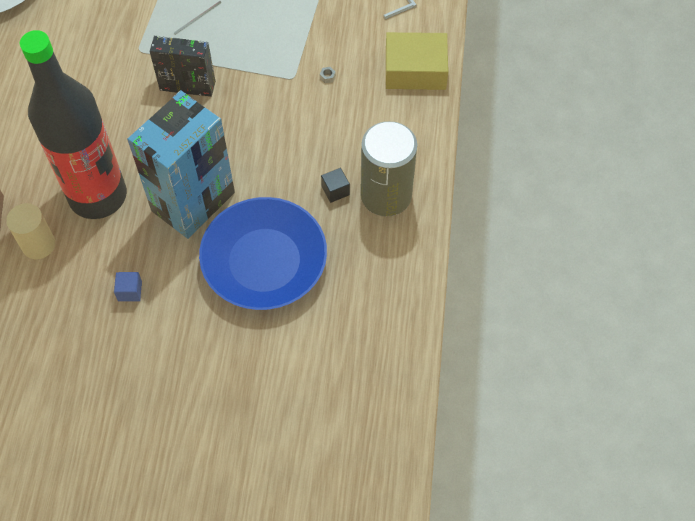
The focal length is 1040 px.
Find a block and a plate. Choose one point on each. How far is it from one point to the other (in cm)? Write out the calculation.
Block: pixel (335, 184), depth ≈ 130.6 cm
Plate: pixel (263, 253), depth ≈ 128.8 cm
Difference across the image ≈ 12.5 cm
Depth difference = 130.6 - 128.8 = 1.8 cm
Straight-line distance = sqrt(difference across the image^2 + depth difference^2) = sqrt(12.5^2 + 1.8^2) = 12.6 cm
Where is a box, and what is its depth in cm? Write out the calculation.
Location: (182, 66)
Edges: (152, 62), (212, 69)
Span in pixels = sqrt((212 - 152)^2 + (69 - 62)^2) = 60 px
Real span ≈ 7.9 cm
Depth = focal length * real span / span in pixels = 1040 * 7.9 / 60 = 136.9 cm
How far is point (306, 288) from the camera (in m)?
1.24
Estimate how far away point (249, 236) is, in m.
1.30
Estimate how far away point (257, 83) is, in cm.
141.5
